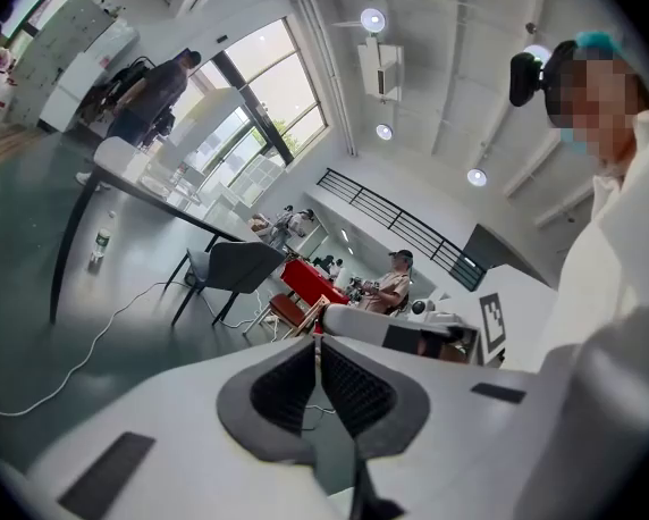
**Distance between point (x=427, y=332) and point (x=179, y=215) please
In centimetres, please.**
84.7 centimetres

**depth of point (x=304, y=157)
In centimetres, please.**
475.1 centimetres

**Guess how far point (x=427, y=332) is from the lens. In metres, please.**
0.123 metres

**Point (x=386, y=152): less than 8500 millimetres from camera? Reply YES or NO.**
YES

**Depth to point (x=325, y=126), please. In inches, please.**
189.4 inches

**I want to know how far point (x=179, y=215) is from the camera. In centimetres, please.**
56.0 centimetres

